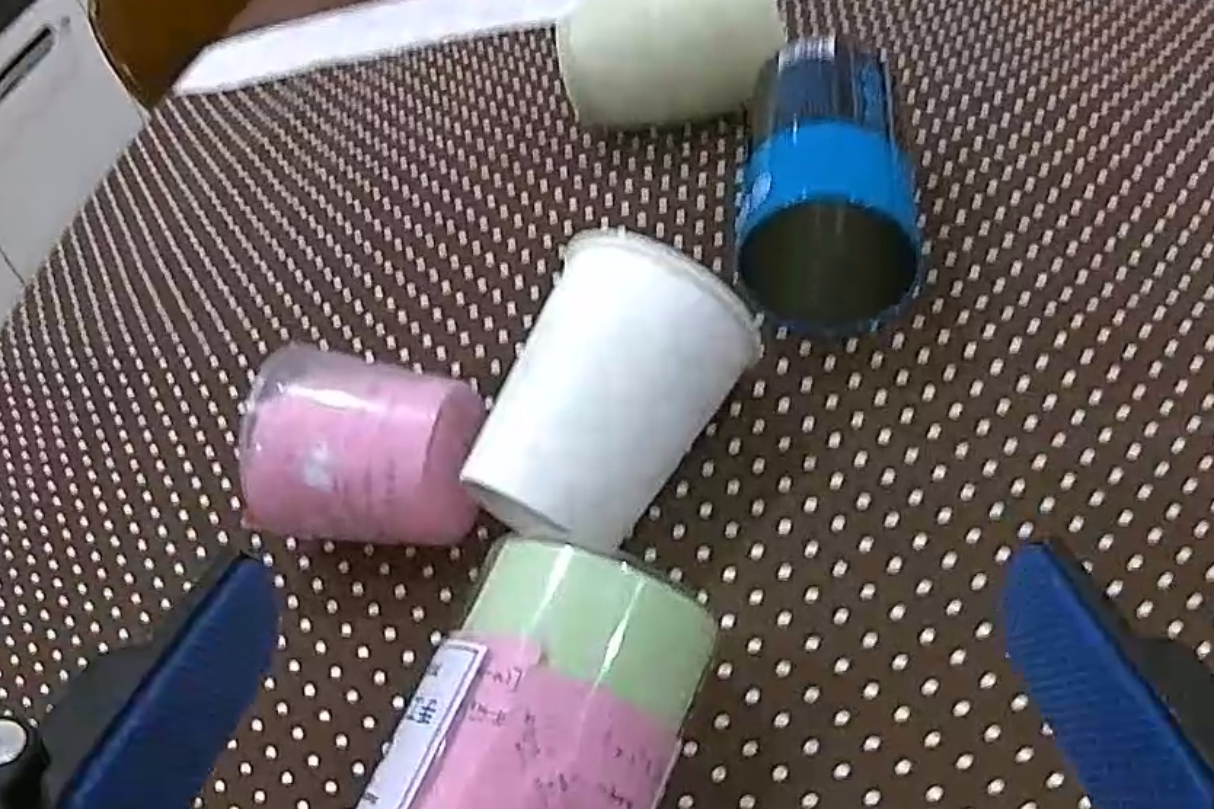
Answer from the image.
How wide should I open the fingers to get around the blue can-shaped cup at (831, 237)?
0.059 meters
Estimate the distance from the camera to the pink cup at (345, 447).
0.272 meters
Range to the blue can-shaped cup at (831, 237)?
0.302 meters
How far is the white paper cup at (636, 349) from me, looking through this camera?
0.270 meters
